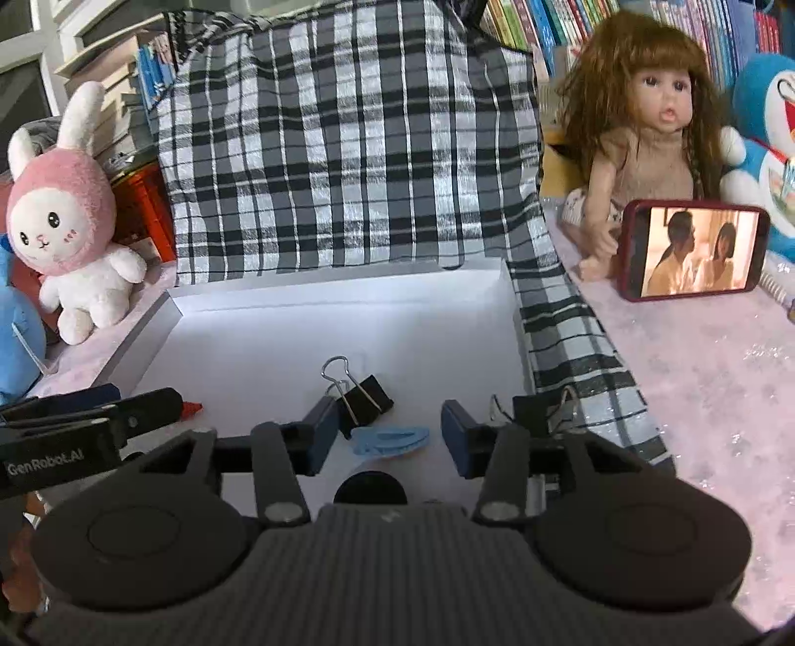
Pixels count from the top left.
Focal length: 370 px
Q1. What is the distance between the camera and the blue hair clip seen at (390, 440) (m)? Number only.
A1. 0.183

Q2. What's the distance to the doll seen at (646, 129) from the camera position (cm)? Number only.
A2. 23.0

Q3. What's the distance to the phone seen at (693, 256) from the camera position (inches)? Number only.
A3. 8.6

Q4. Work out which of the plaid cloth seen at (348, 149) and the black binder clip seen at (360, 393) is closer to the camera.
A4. black binder clip

